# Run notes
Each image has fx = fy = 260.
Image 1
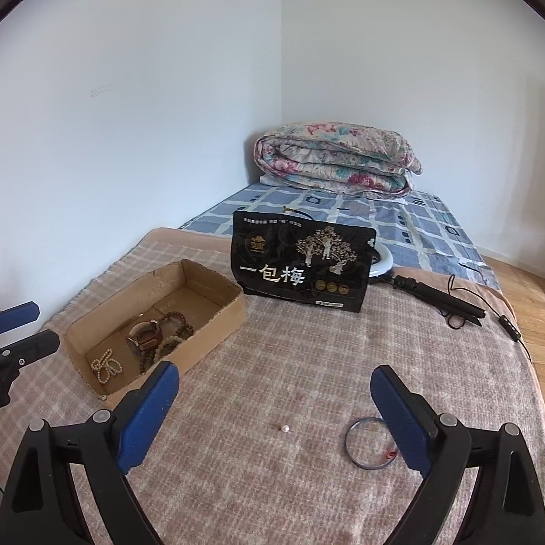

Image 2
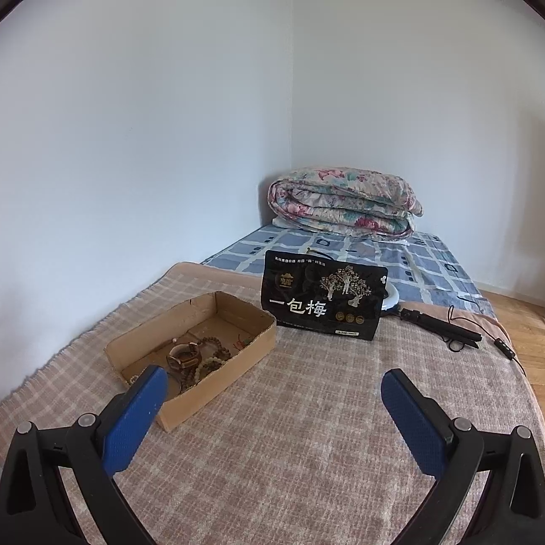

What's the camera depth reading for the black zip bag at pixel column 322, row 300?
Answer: From the viewpoint of this photo, the black zip bag at pixel column 322, row 300 is 49.3 cm away.
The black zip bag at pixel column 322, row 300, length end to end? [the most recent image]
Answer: The object referred to as the black zip bag at pixel column 322, row 300 is roughly 24.0 cm long.
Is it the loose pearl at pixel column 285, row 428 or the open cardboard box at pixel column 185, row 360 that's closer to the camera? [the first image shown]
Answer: In the depth comparison of the loose pearl at pixel column 285, row 428 and the open cardboard box at pixel column 185, row 360, the closer one is the loose pearl.
